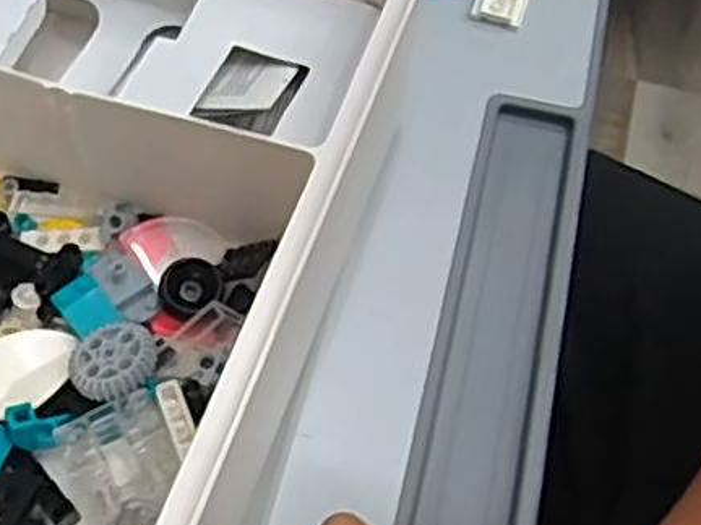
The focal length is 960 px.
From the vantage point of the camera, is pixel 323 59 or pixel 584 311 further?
pixel 584 311

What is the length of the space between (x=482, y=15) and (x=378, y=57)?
131 millimetres

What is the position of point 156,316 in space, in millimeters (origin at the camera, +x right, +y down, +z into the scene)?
(-69, 19, 342)

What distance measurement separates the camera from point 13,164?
0.369 meters

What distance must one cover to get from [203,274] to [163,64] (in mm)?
85

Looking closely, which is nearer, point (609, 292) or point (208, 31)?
point (208, 31)

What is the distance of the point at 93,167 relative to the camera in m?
0.349

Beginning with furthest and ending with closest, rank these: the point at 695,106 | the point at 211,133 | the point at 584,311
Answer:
1. the point at 695,106
2. the point at 584,311
3. the point at 211,133

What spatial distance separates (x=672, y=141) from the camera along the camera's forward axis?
3.920 ft

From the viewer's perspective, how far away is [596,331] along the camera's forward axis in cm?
51.7

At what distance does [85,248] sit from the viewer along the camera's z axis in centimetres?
35.5

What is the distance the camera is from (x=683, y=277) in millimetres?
519

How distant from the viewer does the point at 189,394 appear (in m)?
0.324

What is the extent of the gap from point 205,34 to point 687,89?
1.015m

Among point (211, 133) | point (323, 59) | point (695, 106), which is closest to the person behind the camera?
point (211, 133)

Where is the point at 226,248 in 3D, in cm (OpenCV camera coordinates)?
(-4.7, -0.5, 36.1)

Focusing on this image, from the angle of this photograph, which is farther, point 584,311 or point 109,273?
point 584,311

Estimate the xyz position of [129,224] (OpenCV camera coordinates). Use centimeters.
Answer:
(-8.2, -1.4, 35.4)

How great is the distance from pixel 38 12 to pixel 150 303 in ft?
0.399

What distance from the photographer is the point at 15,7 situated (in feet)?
1.168

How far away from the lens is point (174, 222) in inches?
14.08

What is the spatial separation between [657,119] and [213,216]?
96.8cm

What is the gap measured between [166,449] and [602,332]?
0.937 feet
